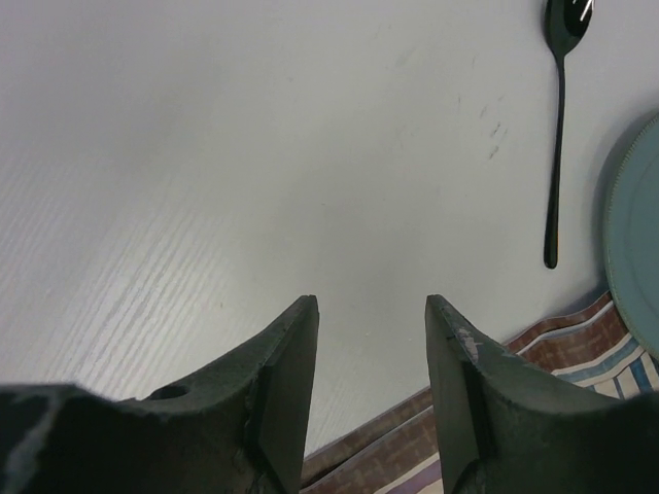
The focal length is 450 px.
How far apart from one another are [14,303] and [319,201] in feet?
0.553

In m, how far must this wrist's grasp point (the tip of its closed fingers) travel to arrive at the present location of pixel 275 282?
0.131

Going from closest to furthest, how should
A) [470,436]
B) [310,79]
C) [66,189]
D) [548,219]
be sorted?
[470,436]
[66,189]
[310,79]
[548,219]

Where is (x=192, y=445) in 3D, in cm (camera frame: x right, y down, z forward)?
(-1.5, 2.2, 5.0)

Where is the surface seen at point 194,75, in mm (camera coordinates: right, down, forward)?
(-77, -98, 263)

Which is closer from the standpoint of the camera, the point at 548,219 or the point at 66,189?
the point at 66,189

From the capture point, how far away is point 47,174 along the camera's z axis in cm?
24.9

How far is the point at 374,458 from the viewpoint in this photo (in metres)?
0.278

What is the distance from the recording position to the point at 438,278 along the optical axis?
291 millimetres

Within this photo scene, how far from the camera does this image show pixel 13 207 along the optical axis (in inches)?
9.69

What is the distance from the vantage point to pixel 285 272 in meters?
0.272

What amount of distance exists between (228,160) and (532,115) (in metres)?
0.213

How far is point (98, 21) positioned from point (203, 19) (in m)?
0.054

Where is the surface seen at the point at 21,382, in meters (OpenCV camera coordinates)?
(-0.158, 0.070, 0.246)

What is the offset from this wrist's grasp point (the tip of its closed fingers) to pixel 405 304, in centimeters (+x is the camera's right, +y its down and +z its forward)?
(3.6, 1.8, 13.8)

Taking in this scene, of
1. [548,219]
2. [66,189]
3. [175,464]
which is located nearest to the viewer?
[175,464]

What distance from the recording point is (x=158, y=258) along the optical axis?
0.850 ft

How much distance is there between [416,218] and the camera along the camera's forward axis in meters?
0.288

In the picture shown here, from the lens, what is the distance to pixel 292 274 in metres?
0.273

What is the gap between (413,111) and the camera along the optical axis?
0.289m

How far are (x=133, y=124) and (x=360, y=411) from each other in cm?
21.5

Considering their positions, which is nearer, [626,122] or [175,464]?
[175,464]

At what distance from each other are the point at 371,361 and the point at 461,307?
7.2 cm

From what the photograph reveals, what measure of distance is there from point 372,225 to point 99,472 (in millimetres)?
250

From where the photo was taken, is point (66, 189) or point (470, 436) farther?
point (66, 189)

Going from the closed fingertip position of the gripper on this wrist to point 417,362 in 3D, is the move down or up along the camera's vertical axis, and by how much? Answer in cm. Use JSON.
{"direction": "down", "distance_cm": 5.7}

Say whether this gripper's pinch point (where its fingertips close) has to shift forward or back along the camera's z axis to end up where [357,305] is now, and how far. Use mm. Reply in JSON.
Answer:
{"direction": "forward", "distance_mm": 132}
